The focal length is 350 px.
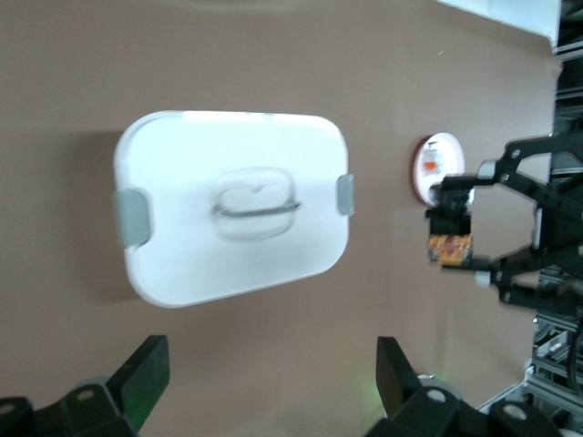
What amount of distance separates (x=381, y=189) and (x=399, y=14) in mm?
392

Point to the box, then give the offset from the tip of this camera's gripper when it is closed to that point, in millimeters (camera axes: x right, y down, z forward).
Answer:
(183, 246), offset (-125, -33, 268)

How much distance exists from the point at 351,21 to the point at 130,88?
1.502 ft

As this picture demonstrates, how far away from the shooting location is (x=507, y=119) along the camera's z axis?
105.8 centimetres

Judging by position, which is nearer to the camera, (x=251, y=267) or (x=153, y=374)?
(x=153, y=374)

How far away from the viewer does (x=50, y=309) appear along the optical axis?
495mm

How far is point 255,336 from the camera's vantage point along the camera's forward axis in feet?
2.215

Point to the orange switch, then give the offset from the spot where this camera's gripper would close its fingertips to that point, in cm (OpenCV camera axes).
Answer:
(451, 248), offset (13.2, -4.2, 10.9)

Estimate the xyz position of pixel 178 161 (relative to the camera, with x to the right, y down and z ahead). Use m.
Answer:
(-0.137, -0.072, 0.417)

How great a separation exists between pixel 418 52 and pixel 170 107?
1.968 ft

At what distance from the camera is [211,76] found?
0.575 meters

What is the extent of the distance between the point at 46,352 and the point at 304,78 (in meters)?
0.615

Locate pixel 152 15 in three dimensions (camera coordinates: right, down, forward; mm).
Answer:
(-210, -307, 519)

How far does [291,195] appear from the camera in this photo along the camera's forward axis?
1.657 ft

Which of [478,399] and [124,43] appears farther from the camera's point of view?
[478,399]

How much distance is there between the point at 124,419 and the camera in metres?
0.087

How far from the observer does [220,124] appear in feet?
1.433

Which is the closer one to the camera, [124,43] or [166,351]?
[166,351]

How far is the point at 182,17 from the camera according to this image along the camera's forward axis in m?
0.541
